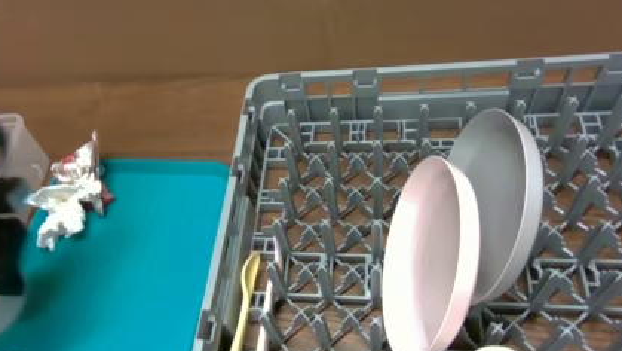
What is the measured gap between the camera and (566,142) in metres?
0.62

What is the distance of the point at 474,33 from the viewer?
698 millimetres

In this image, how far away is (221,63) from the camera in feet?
2.61

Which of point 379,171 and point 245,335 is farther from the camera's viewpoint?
point 379,171

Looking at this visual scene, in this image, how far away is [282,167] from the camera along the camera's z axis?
0.66 meters

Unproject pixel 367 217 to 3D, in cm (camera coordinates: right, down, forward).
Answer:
(6.7, 5.3, 60.1)

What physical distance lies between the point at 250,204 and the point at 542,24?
17.77 inches

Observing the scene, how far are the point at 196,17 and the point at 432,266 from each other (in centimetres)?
50.8

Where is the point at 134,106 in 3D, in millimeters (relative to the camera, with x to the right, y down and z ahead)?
(-302, -117, 800)

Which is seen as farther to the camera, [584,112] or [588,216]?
[584,112]

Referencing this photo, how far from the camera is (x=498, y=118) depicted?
0.46 metres

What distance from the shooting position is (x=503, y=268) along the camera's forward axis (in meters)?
0.39

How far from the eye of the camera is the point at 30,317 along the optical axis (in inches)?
22.80

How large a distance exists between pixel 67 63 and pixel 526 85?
2.408 ft

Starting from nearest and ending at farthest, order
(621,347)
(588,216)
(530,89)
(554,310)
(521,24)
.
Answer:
(621,347), (554,310), (588,216), (530,89), (521,24)

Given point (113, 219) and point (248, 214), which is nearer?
point (248, 214)

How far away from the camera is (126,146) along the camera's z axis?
0.75 metres

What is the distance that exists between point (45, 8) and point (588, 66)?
771mm

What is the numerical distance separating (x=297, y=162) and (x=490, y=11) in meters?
0.32

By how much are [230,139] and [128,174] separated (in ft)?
0.54

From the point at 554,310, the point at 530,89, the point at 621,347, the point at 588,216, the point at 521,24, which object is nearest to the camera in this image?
the point at 621,347

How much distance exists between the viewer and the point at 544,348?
1.524ft

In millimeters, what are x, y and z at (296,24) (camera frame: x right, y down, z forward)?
(-24, -219, 718)
